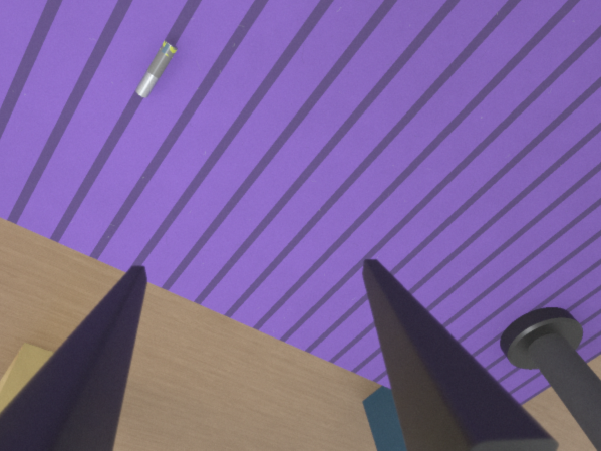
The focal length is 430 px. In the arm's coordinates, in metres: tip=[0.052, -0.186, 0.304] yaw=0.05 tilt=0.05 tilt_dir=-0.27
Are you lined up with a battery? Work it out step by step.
Battery: pixel (156, 68)
Spot straight below the gripper: (235, 78)
Error right in the image ≈ -0.057 m
Error up in the image ≈ 0.011 m
Image right, in the arm's axes = (cos(yaw), sin(yaw)) = (cos(0.05), sin(0.05)) = (0.999, 0.050)
Image up, in the arm's axes = (-sin(yaw), cos(yaw)) = (-0.050, 0.999)
Move = error right * image right + error up * image up = -0.057 * (0.999, 0.050) + 0.011 * (-0.050, 0.999) = (-0.057, 0.008) m
Target = tip + move = (0.052, -0.186) + (-0.057, 0.008) = (-0.005, -0.178) m
Distance to move = sqrt((-0.057)^2 + 0.008^2) = 0.058 m
Lined up (within 0.02 m)? 0.058 >= 0.02, so no
